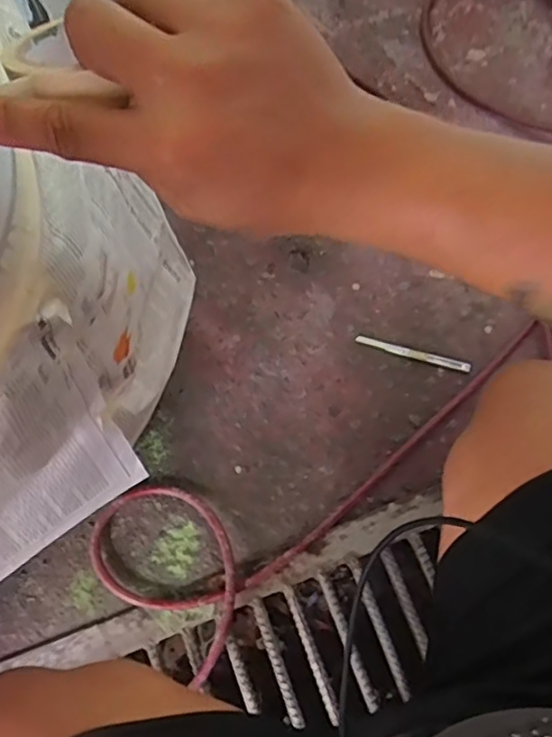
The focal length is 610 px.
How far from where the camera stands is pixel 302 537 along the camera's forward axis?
2.537ft

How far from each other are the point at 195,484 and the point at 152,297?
30.1cm

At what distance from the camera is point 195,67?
9.94 inches

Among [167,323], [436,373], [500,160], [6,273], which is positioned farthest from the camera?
[436,373]

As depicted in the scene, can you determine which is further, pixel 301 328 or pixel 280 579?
pixel 301 328

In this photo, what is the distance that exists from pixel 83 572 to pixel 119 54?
693mm

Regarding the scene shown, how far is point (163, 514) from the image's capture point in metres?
0.81

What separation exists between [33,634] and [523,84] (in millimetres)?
1127

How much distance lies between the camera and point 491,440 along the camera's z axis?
20.21 inches

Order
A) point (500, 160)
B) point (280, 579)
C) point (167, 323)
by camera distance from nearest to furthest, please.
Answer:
point (500, 160), point (167, 323), point (280, 579)

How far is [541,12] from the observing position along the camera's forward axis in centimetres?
111.1

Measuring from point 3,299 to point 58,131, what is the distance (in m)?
0.11

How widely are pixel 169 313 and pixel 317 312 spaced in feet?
1.02

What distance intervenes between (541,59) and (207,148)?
103.8 cm

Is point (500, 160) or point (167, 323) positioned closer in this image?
point (500, 160)

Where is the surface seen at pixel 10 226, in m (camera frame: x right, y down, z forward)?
(-0.142, -0.074, 0.353)

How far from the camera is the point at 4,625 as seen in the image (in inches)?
30.78

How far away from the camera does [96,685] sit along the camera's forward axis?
0.48m

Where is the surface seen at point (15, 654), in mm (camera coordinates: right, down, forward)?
(-332, 368, 768)

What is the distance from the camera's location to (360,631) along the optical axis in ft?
2.44

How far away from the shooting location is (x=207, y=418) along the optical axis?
2.826ft

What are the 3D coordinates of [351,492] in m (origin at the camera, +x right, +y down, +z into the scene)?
(0.102, 0.168, 0.799)

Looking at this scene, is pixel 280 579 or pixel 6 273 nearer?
pixel 6 273
